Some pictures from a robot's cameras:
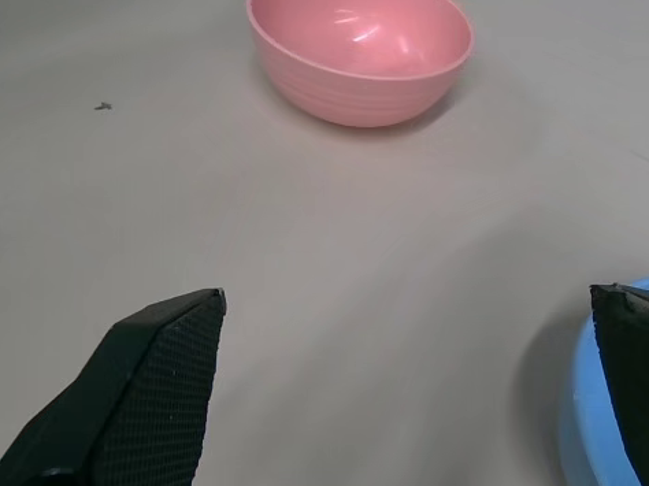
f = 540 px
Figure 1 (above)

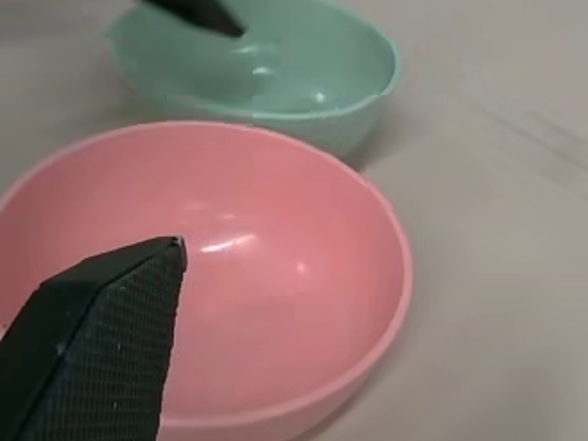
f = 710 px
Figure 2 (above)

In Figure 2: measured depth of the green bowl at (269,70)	38.5 centimetres
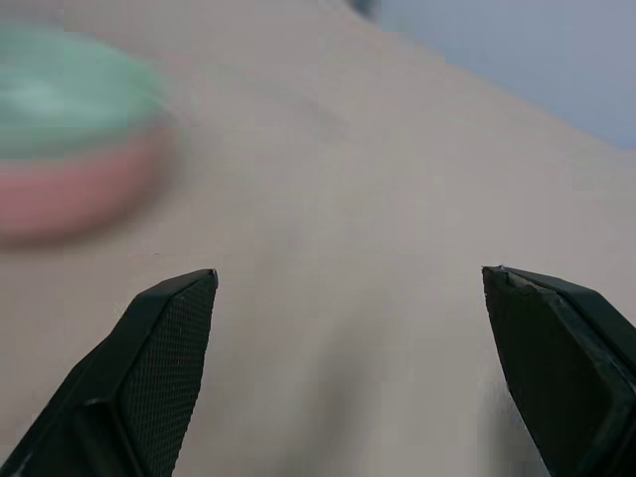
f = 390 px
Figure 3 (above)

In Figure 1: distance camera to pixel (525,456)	21.2 centimetres
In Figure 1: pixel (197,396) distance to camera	8.9 centimetres
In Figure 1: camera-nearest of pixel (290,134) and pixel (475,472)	Pixel (475,472)
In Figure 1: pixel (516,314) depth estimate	25.7 centimetres
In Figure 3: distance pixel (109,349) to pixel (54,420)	1.2 centimetres
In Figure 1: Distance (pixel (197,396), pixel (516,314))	20.4 centimetres
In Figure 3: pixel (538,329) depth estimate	7.5 centimetres
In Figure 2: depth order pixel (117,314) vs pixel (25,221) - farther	Pixel (25,221)
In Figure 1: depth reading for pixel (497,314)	25.6 centimetres
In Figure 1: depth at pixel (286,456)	19.9 centimetres
